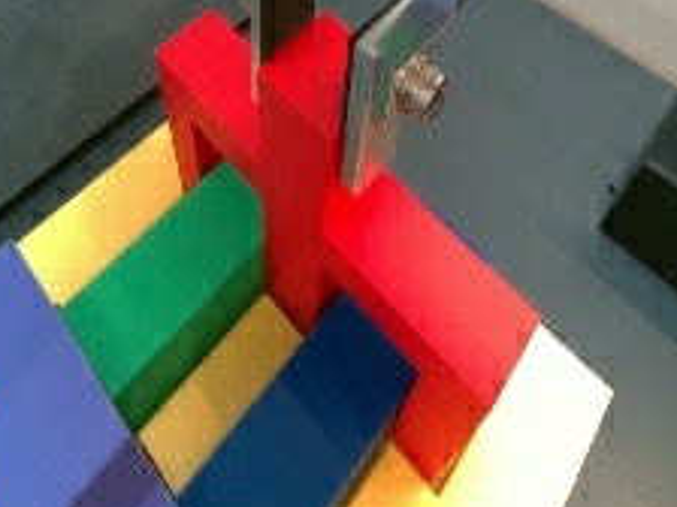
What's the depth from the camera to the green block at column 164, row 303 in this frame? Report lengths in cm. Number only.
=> 18.1
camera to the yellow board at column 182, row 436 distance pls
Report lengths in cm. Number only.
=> 18.4
